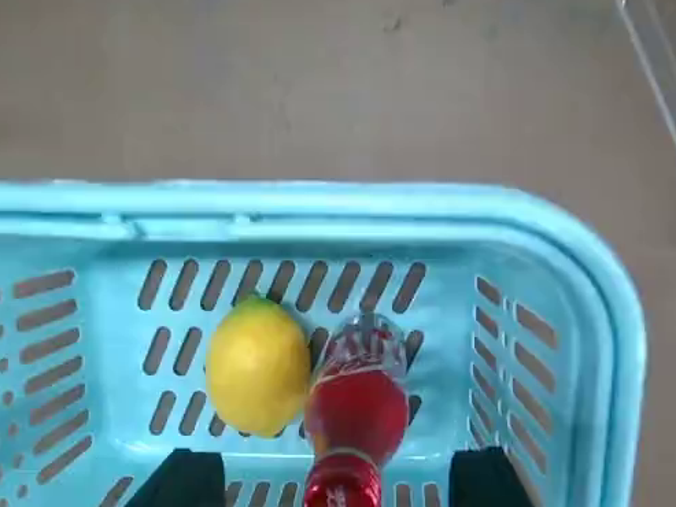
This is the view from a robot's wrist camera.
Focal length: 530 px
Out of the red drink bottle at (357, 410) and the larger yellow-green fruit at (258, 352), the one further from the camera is the larger yellow-green fruit.
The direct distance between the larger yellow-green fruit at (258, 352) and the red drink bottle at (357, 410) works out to 10.1 centimetres.
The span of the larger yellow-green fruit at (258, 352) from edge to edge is 6.2 centimetres.
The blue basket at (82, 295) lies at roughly 34.9 centimetres from the camera.
